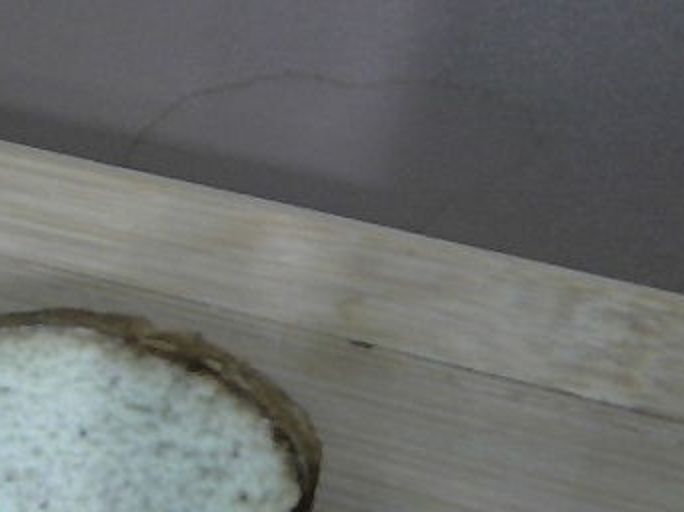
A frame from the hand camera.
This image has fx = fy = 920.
[request] What's the distance to point column 601, row 431 from the camera position, in centimeters? Number only.
[reply] 15.3
[request] What's the distance to point column 5, row 345 from the camera position, in centimeters? Number only.
[reply] 15.7
[request] What's the distance to point column 379, row 127 from the camera position, in centimeters? Number only.
[reply] 17.1
[request] What's the distance to point column 501, row 355 from the camera position, in centimeters? Number only.
[reply] 15.5
[request] What's the distance to point column 11, row 395 from the camera position, in centimeters? Number only.
[reply] 15.6
[request] What's the distance to point column 503, row 147 from the camera position, in centimeters? Number only.
[reply] 16.7
[request] What's the z-distance of point column 11, row 69 from the camera, in centimeters? Number only.
[reply] 18.3
